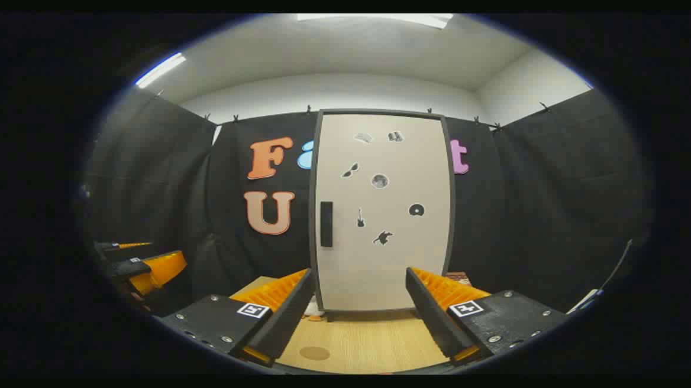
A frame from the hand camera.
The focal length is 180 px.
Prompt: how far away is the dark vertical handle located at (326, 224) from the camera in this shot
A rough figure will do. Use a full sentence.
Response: The estimated depth of the dark vertical handle located at (326, 224) from the camera is 47 cm.

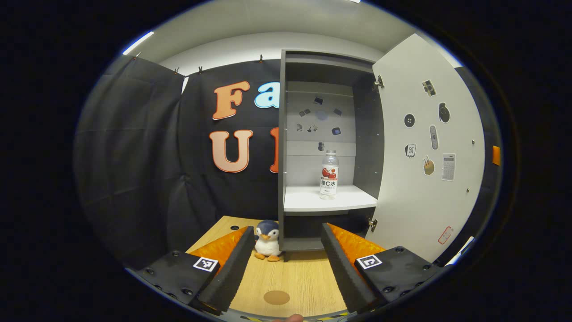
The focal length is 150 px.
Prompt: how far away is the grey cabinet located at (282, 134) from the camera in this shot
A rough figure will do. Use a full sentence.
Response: The estimated depth of the grey cabinet located at (282, 134) from the camera is 40 cm.

